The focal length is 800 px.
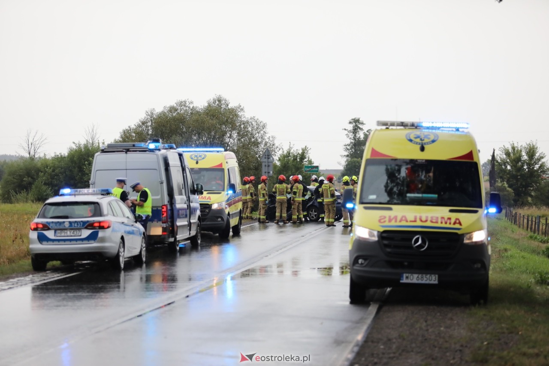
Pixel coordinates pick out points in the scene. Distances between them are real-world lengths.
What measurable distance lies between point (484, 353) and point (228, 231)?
1730 cm

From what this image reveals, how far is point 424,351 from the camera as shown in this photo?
7.74 m

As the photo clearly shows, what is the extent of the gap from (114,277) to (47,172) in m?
64.0

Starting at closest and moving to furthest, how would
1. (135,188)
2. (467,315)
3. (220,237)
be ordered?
(467,315) < (135,188) < (220,237)

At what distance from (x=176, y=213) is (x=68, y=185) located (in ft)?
196

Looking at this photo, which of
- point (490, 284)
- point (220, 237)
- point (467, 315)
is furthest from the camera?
point (220, 237)

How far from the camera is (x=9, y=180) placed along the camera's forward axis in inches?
3039

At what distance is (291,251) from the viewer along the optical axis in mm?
19656

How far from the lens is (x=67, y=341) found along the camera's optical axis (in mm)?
8266

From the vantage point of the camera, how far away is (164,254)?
63.7ft

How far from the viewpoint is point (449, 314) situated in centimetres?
999

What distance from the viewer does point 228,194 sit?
24625 millimetres

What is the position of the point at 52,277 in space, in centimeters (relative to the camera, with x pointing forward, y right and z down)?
(1436, -399, 170)

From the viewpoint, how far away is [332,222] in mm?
30594

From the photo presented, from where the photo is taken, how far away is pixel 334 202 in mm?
30719

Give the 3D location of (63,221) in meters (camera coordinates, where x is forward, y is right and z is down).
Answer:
(14.90, -3.93, 0.72)

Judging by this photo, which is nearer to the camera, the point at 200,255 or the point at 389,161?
the point at 389,161

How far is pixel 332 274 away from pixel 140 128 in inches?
2545

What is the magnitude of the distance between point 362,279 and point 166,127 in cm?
6722

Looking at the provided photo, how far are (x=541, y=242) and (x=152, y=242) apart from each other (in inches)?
851

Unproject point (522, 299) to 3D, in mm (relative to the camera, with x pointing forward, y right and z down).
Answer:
(11422, 3538, 1660)

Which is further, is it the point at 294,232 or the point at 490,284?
the point at 294,232

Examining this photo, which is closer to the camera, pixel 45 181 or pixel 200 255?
pixel 200 255
